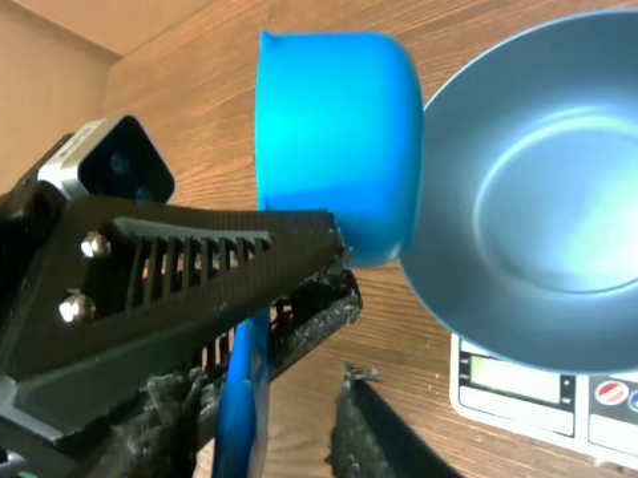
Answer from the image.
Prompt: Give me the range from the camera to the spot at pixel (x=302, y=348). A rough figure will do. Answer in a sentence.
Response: Measured from the camera, the spot at pixel (x=302, y=348) is 12 cm away.

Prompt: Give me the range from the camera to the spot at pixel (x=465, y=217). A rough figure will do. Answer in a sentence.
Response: Measured from the camera, the spot at pixel (x=465, y=217) is 29 cm away.

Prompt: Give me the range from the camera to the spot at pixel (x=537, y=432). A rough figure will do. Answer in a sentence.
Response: Measured from the camera, the spot at pixel (x=537, y=432) is 28 cm away.

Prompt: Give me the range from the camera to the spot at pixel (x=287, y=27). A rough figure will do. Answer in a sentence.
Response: Measured from the camera, the spot at pixel (x=287, y=27) is 50 cm away.

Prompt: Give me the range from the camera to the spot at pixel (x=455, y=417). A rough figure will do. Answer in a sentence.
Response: Measured from the camera, the spot at pixel (x=455, y=417) is 32 cm away.

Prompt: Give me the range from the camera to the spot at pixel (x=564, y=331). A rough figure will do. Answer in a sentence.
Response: Measured from the camera, the spot at pixel (x=564, y=331) is 23 cm away.

